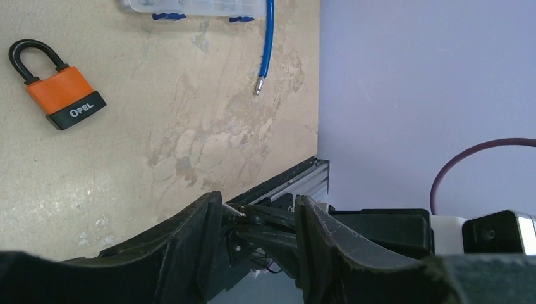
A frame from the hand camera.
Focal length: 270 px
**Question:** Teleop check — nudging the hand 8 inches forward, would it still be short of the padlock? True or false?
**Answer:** False

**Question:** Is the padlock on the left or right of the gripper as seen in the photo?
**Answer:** Left

